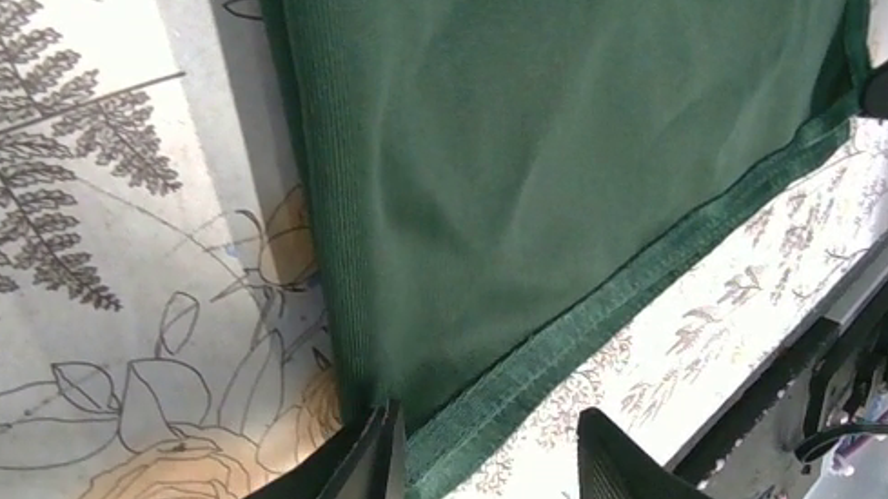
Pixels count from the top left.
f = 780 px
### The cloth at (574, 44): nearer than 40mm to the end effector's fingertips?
no

